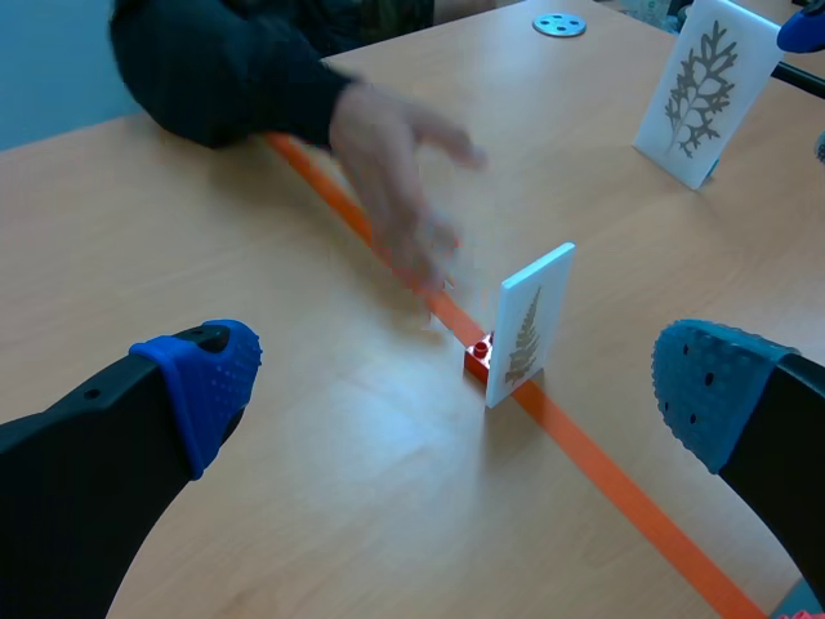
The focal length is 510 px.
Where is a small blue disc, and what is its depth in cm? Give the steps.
Position in the image: (557, 23)
Edge pixels: (533, 25), (585, 25)
Size in the image = 585 − 533 = 52 px
True size ≈ 7.8 cm
Distance = focal length × true size ÷ size in the image = 510 × 7.8 ÷ 52 = 76.5 cm
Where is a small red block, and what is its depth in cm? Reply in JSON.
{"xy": [477, 357], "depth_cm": 34.2}
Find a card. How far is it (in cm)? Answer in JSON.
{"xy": [531, 329], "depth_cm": 30.8}
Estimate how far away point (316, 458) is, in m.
0.31
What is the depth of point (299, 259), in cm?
41.9
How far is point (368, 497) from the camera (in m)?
0.30
